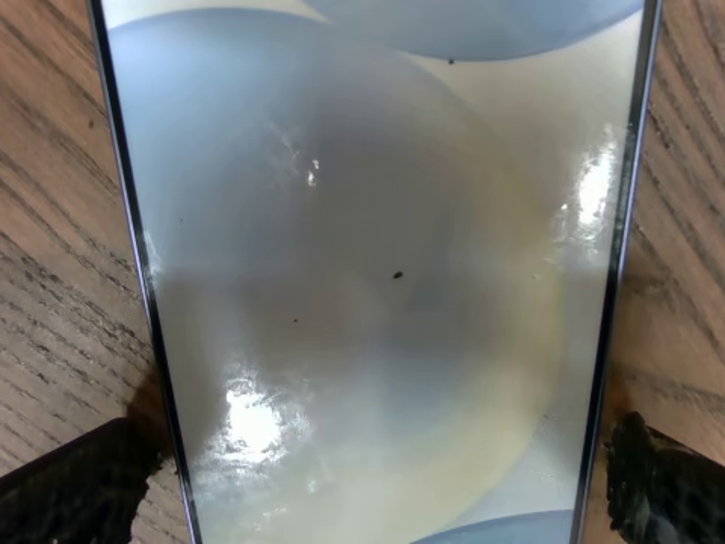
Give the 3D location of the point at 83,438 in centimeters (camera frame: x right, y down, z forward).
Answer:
(-4.6, 2.8, 8.3)

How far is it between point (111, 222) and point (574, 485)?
10.3 cm

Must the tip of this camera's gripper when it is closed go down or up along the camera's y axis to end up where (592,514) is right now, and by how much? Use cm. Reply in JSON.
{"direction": "down", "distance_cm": 1.8}

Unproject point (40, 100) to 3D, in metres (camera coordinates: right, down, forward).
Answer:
(-0.051, -0.027, 0.080)

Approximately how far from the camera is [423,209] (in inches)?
3.23

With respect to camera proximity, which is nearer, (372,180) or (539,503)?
(372,180)

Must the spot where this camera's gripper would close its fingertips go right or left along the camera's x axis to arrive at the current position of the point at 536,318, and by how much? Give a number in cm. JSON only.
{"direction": "right", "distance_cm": 2.8}

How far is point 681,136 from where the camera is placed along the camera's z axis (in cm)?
7.8

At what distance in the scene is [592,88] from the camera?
76 mm

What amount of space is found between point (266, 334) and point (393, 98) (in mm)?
47

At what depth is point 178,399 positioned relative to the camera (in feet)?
0.316

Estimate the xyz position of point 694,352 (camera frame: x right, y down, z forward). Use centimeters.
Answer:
(6.3, 1.5, 9.0)

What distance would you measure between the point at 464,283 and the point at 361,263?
0.73 inches

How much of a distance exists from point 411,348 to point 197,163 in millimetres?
49

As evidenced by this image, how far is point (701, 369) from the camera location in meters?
0.091

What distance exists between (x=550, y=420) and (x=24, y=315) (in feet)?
0.332

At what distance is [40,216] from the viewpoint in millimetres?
86

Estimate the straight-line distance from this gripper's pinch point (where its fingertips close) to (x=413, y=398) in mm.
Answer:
12

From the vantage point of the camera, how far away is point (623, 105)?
76 mm

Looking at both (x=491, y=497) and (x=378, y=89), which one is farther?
(x=491, y=497)

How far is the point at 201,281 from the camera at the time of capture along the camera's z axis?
0.088 meters

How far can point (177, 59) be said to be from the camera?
7.6cm

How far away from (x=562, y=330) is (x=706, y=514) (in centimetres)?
3.5

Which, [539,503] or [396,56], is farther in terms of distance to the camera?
[539,503]

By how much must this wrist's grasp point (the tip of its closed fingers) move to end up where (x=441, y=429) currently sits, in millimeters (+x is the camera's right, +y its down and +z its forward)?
(12, -3, 1)
